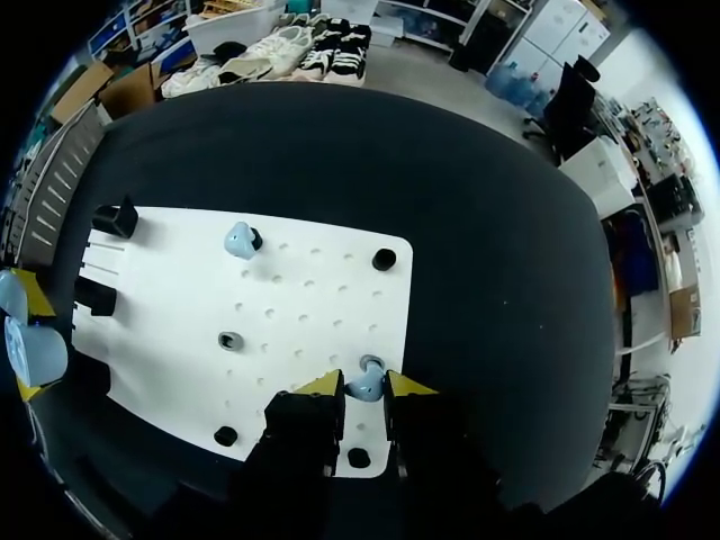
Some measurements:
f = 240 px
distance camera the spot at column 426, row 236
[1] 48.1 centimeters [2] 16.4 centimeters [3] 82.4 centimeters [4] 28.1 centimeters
2
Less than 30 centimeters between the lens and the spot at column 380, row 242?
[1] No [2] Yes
2
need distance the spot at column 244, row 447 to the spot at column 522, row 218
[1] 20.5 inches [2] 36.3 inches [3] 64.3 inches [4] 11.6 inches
4
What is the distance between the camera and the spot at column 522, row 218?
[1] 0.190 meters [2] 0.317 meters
1
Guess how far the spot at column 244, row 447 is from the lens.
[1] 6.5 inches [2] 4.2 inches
2
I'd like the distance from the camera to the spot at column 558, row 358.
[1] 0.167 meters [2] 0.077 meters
1
